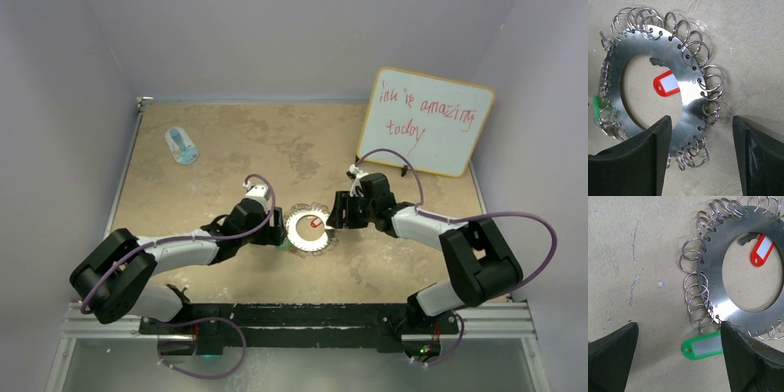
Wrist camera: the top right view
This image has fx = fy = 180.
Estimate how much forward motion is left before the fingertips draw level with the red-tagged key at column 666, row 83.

3.9 cm

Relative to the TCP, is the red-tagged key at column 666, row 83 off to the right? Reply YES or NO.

NO

